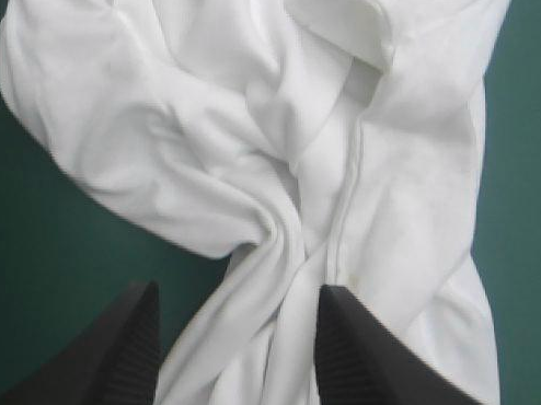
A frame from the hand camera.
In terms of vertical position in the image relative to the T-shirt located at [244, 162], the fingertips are further down.
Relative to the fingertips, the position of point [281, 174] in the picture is higher.
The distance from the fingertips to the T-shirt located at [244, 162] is 12.5 cm.
